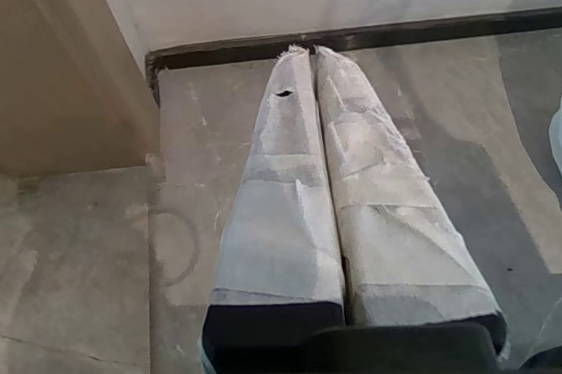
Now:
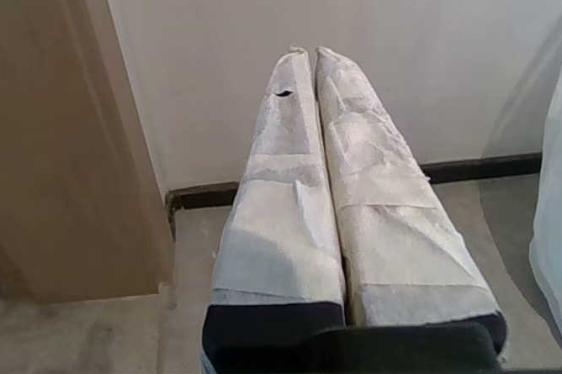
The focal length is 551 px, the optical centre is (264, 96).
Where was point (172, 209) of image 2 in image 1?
[154, 72]
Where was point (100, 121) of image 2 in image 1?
[43, 13]
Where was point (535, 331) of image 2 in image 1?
[543, 204]
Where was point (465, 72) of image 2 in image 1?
out of view
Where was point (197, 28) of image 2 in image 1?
out of view
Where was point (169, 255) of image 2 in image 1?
[154, 127]
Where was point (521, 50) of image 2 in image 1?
out of view
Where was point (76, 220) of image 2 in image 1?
[39, 109]
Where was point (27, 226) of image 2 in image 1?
out of view
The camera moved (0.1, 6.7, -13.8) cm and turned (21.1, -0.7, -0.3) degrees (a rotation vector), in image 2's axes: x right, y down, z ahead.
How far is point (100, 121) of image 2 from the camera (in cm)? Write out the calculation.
Same point in image 1: (43, 13)
Lens distortion: small
With the camera's turn undone = (43, 13) rotated by (-21.1, 0.7, 0.3) degrees = (48, 217)
Disparity in y = 217 - 121 = 96 px
Pixels from centre = 217 - 96 = 121 px
Depth = (focal length × move down - pixels from centre × move ahead) / disparity = (551 × 6.7 - 121 × (-13.8)) / 96 = (3691.7 - (-1669.8)) / 96 = 5361.5 / 96 = 55.8 cm
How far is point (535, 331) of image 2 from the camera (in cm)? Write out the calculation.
Same point in image 1: (543, 204)
Lens distortion: small
With the camera's turn undone = (543, 204) rotated by (-21.1, 0.7, 0.3) degrees = (596, 446)
Disparity in y = 446 - 331 = 115 px
Pixels from centre = 446 - 96 = 350 px
Depth = (focal length × move down - pixels from centre × move ahead) / disparity = (551 × 6.7 - 350 × (-13.8)) / 115 = (3691.7 - (-4830)) / 115 = 8521.7 / 115 = 74.1 cm
